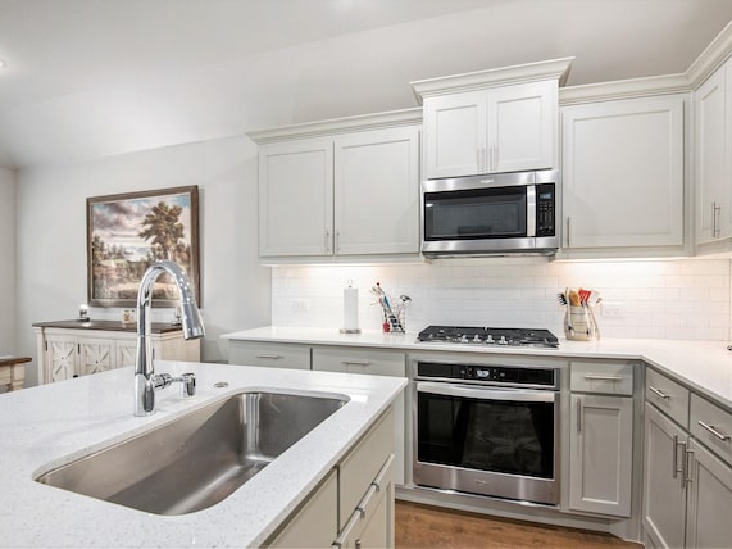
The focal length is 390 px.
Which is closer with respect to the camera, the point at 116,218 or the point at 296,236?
the point at 296,236

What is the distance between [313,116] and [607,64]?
77.1 inches

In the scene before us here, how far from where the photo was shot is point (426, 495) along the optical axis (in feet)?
7.75

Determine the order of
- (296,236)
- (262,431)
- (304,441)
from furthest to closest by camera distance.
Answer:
(296,236) → (262,431) → (304,441)

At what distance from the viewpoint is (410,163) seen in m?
2.55

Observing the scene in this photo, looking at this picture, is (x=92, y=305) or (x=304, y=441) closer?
(x=304, y=441)

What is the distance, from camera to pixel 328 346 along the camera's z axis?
248cm

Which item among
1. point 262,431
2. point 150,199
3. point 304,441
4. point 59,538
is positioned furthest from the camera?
point 150,199

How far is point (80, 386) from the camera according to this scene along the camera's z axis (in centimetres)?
136

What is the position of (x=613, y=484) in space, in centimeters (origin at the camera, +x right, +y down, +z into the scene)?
(126, 107, 203)

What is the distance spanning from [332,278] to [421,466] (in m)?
1.45

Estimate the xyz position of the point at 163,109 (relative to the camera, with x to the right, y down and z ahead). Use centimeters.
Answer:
(-166, -134, 319)

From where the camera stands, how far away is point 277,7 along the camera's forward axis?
2128 mm

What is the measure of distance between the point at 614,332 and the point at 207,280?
3.12 m

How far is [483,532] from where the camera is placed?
2.11 metres

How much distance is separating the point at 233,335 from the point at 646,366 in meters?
2.39

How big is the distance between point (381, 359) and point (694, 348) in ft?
5.55

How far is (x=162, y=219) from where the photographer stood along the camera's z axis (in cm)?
357

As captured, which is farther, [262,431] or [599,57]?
[599,57]

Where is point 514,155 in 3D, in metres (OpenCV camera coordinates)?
(0.86, -0.69, 2.29)

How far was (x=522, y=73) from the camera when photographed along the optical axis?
223 centimetres

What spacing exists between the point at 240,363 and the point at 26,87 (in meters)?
2.78

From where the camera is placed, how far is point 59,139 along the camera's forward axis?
3.71 meters
